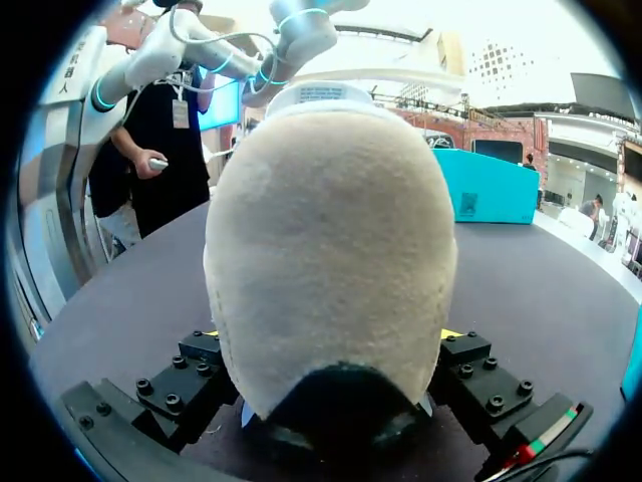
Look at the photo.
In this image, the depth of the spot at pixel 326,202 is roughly 4.5cm.
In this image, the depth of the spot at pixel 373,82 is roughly 549.7cm.
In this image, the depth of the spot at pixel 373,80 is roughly 543.6cm.
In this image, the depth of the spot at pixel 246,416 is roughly 7.0cm.
